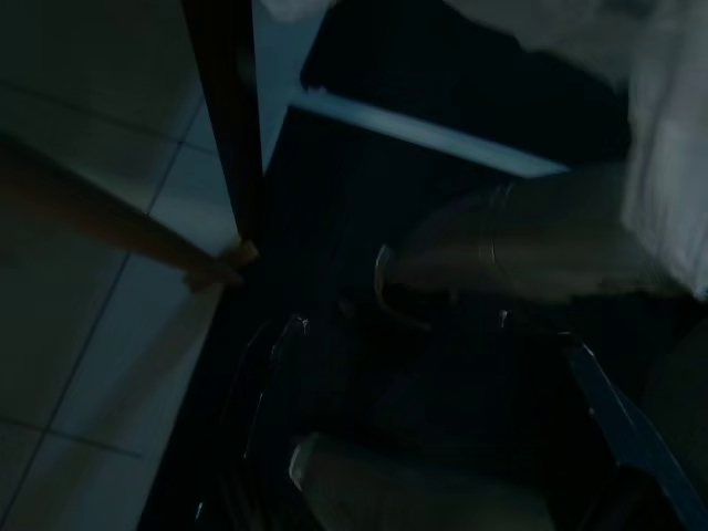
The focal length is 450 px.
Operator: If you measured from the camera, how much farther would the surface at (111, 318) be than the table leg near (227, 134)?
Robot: 9.3 inches
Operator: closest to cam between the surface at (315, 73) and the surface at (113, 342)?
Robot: the surface at (113, 342)
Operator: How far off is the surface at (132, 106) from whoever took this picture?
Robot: 35.4 inches
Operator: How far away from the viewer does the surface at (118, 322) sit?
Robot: 30.5 inches
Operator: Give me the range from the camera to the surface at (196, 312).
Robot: 31.7 inches
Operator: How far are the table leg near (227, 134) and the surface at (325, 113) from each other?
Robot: 18.6 inches
